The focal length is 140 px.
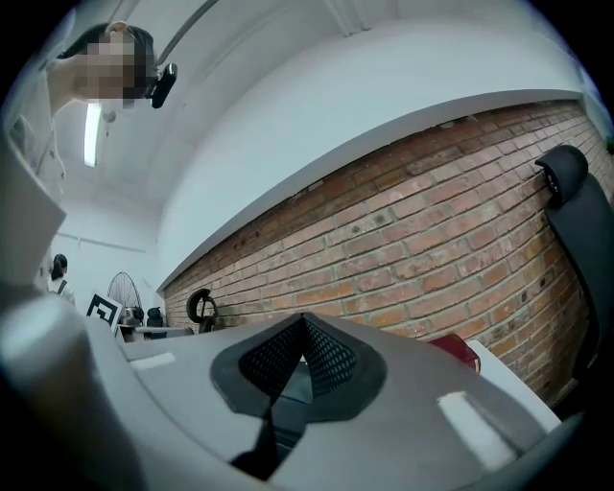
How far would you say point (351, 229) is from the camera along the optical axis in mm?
476

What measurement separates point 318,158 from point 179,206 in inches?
61.70

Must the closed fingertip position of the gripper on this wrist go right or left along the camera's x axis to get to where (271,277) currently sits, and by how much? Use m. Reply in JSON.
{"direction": "left", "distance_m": 0.142}

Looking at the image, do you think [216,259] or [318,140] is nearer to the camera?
[318,140]

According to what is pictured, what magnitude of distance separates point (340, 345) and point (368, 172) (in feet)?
1.821

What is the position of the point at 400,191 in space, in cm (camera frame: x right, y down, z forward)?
(30.9, -16.6, 41.1)

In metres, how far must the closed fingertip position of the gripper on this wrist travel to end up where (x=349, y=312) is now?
0.392

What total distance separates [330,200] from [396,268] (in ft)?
1.084

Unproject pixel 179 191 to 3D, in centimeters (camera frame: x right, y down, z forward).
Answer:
(-152.2, -61.1, 136.4)

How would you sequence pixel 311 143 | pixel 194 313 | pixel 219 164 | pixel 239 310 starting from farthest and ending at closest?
pixel 219 164, pixel 239 310, pixel 194 313, pixel 311 143

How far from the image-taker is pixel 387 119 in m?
0.323

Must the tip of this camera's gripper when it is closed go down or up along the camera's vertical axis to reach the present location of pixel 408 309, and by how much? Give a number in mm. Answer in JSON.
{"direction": "down", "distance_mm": 141}

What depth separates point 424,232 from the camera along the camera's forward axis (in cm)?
35.9

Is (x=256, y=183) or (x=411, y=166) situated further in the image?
(x=256, y=183)

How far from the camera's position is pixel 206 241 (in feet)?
2.414

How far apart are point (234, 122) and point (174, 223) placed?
119.3 cm

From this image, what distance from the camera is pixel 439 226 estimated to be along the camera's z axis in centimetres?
33.7

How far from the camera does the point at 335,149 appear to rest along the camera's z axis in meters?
0.402

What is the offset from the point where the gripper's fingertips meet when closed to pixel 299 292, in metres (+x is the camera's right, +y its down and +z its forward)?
(-0.017, 0.140, 0.422)

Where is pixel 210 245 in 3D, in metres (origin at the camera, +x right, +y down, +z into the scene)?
(-0.588, 0.019, 0.797)

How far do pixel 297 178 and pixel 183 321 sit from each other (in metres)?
1.724

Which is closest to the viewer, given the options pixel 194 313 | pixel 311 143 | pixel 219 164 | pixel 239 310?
pixel 311 143

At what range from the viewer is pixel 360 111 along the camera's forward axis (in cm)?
36.8

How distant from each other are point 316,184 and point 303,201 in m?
0.089

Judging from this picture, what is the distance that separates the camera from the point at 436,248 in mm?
335

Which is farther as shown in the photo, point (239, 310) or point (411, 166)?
point (239, 310)

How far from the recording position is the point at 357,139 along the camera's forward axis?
378 millimetres
